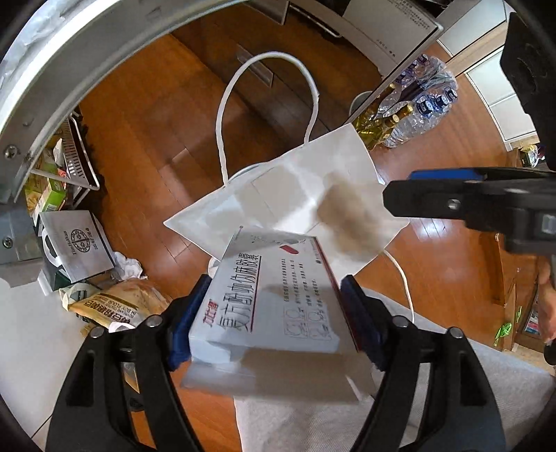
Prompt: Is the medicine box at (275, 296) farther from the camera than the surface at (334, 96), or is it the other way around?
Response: The surface at (334, 96)

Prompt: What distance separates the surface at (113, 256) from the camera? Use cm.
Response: Roughly 63.2 centimeters

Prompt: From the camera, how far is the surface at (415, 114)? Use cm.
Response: Roughly 56.3 centimeters

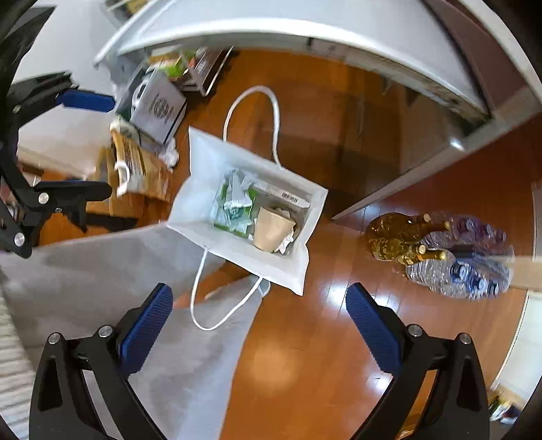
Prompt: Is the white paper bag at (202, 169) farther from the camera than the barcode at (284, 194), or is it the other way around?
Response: The barcode

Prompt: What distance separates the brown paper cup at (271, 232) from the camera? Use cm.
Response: Roughly 47.4 centimeters

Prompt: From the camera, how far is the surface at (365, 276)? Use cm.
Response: Roughly 77.2 centimeters

